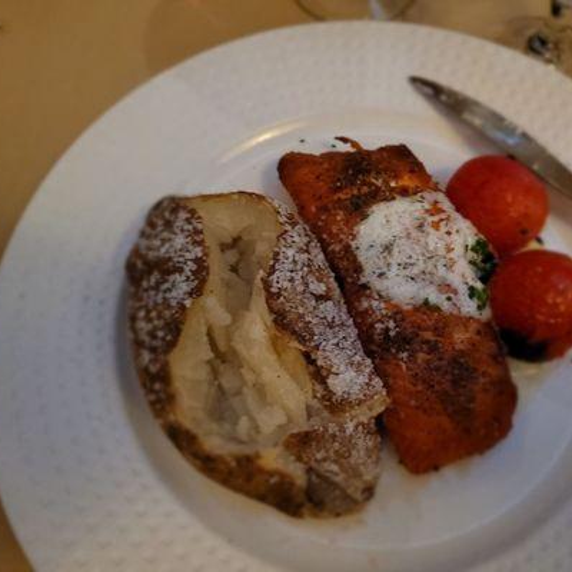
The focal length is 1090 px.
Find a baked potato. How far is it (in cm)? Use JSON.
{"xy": [252, 352], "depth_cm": 41.8}
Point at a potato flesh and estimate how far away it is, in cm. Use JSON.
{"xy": [239, 339], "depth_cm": 42.0}
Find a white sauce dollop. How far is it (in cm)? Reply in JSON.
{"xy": [422, 255], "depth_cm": 41.4}
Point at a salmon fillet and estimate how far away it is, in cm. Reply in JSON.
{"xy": [399, 335], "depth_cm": 46.0}
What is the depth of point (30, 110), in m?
0.597
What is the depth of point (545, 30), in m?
0.624
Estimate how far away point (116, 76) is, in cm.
60.8
